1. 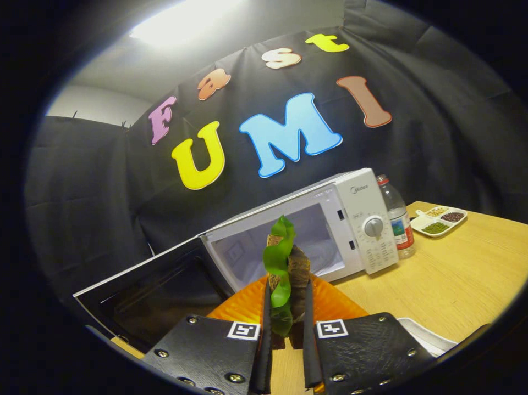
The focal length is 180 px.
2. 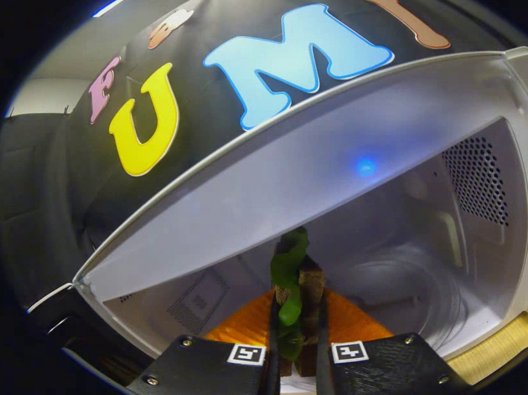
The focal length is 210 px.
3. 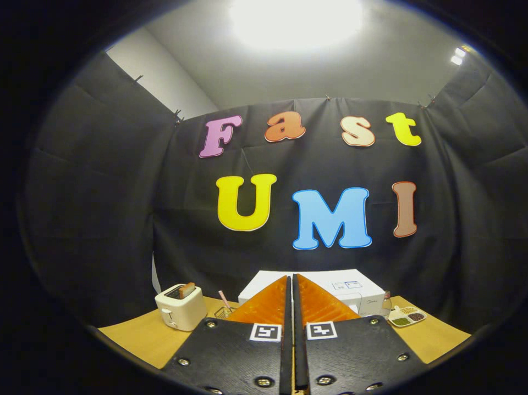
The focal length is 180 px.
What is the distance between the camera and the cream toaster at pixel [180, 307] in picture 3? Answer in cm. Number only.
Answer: 44
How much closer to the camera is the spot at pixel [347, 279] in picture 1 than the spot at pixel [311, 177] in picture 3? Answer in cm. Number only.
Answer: 48
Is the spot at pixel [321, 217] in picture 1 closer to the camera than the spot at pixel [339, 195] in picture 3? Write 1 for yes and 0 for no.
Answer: 1
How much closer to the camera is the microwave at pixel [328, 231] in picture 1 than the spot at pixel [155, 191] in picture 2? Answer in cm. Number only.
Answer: 17
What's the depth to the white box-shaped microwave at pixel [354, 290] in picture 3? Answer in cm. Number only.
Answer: 40
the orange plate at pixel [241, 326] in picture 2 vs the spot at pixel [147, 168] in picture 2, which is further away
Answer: spot at pixel [147, 168] in picture 2
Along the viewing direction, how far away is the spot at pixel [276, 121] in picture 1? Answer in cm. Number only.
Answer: 65
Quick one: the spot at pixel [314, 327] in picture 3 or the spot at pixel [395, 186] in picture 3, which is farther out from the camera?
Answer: spot at pixel [395, 186] in picture 3
